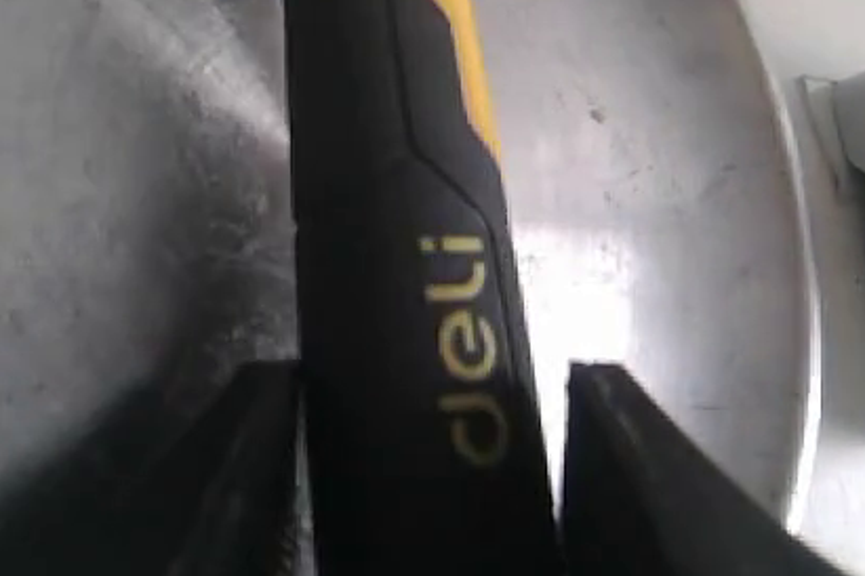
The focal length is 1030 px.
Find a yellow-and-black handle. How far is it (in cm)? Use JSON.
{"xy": [430, 490], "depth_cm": 10.3}
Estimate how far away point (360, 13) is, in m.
0.12
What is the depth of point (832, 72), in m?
0.25
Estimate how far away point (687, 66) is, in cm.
19.9
